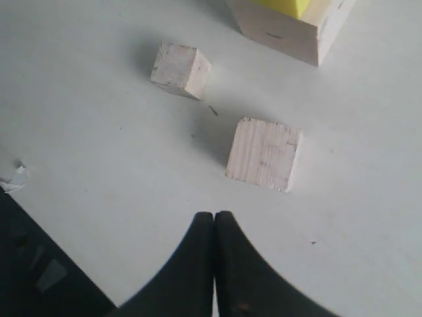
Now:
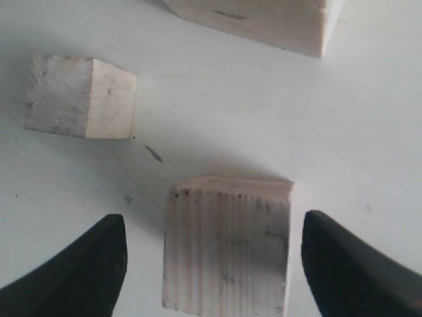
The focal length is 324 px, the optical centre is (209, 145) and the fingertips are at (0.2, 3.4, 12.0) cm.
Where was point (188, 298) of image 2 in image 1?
[240, 172]
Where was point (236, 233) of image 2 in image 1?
[271, 141]
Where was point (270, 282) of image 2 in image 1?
[284, 166]
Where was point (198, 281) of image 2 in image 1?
[247, 163]
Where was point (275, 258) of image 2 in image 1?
[289, 155]
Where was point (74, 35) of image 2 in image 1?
[176, 38]
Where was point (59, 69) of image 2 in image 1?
[176, 51]
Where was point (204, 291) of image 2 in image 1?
[249, 169]
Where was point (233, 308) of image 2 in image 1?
[262, 178]
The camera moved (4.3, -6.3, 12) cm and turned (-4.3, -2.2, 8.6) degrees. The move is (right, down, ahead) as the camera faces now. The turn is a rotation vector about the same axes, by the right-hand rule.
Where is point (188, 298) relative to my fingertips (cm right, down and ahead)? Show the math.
Match in image 1: (240, 172)
Lens distortion: small
Corrected for the turn = (240, 172) rotated by (4.3, 2.2, -8.6) degrees = (254, 142)
Parallax in y = 142 - 298 = -156 px
Pixels from centre = 142 - 145 = -3 px
Depth = (focal length · move down - pixels from centre · move ahead) / parallax = (324 · (-6.3) - (-3) · 12) / (-156) = (-2041.2 - (-36)) / (-156) = -2005.2 / (-156) = 12.9 cm
Right of the camera = (x - centre x) · depth / focal length = (188 - 209) · 12.9 / 324 = -0.8 cm
Down from the camera = (y - centre y) · depth / focal length = (298 - 145) · 12.9 / 324 = 6.1 cm
Offset = (right, down, depth) - fingertips = (-0.8, 6.1, 12.9) - (0.2, 3.4, 12.0) = (-1.0, 2.7, 0.9) cm
Would closing now pinch that exact spot? no
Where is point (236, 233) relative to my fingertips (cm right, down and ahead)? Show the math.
Match in image 1: (271, 141)
Lens distortion: small
Corrected for the turn = (271, 141) rotated by (4.3, 2.2, -8.6) degrees = (281, 106)
Parallax in y = 106 - 233 = -127 px
Pixels from centre = 106 - 145 = -39 px
Depth = (focal length · move down - pixels from centre · move ahead) / parallax = (324 · (-6.3) - (-39) · 12) / (-127) = (-2041.2 - (-468)) / (-127) = -1573.2 / (-127) = 12.4 cm
Right of the camera = (x - centre x) · depth / focal length = (236 - 209) · 12.4 / 324 = 1.0 cm
Down from the camera = (y - centre y) · depth / focal length = (233 - 145) · 12.4 / 324 = 3.4 cm
Offset = (right, down, depth) - fingertips = (1.0, 3.4, 12.4) - (0.2, 3.4, 12.0) = (0.8, 0.0, 0.4) cm
Would closing now pinch that exact spot? yes
